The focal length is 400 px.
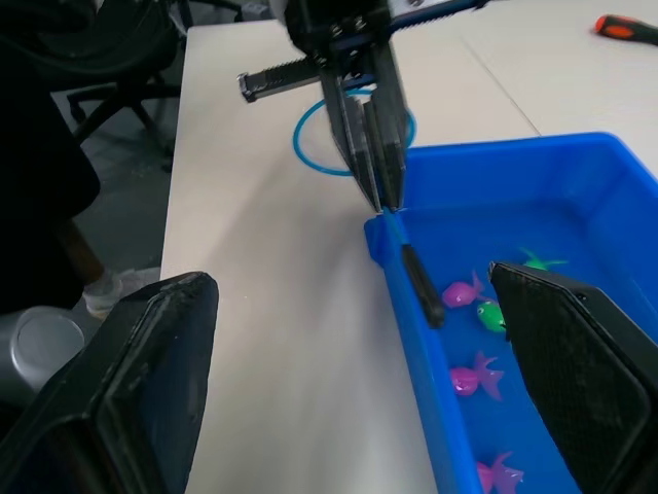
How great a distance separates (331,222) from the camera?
355mm

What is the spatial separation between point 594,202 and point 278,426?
292 mm

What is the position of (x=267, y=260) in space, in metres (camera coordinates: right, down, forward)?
(-0.050, 0.014, 0.332)

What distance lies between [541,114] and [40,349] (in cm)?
56.2

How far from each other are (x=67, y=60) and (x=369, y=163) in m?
1.041

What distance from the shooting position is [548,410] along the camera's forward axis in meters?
0.078

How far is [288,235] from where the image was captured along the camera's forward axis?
34.9cm

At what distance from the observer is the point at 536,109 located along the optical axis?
17.92 inches

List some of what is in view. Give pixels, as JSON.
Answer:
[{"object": "net", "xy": [421, 285]}]

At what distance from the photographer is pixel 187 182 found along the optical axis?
392 millimetres

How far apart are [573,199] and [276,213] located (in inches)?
10.03

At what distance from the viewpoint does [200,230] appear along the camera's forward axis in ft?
1.153

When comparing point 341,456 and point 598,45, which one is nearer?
point 341,456

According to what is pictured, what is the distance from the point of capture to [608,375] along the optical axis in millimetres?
60

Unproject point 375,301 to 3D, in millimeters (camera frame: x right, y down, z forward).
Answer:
(35, 43, 303)

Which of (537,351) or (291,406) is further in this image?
(291,406)

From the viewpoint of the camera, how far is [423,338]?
207mm

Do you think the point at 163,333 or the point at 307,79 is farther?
the point at 307,79
